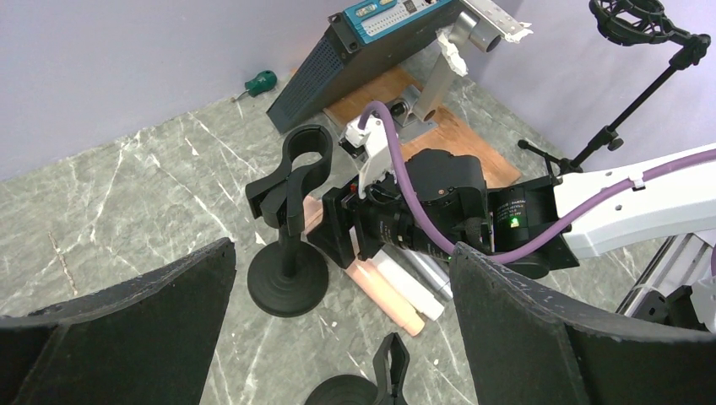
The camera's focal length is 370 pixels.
Range to the spot at [542, 235]? Round it. Spell it out.
=> Twelve inches.
Checking: how far is the spot at [184, 72] from my camera right now? Round it. Spell it out.
=> Twenty-three inches.
Roughly how far is the spot at [38, 64] from the spot at [504, 233] in the actual scene? Round it. Spell it out.
=> Twenty-three inches.
Answer this for the image: the spot at [504, 233] closer to the camera than the spot at [585, 164]?
=> Yes.
Compare the spot at [491, 158] with the spot at [239, 294]: which one is closer to the camera?
=> The spot at [239, 294].
I need the actual distance from the spot at [585, 164] to the spot at [491, 158], not the on-screen one. Round it. Spell it out.
=> Nine inches.
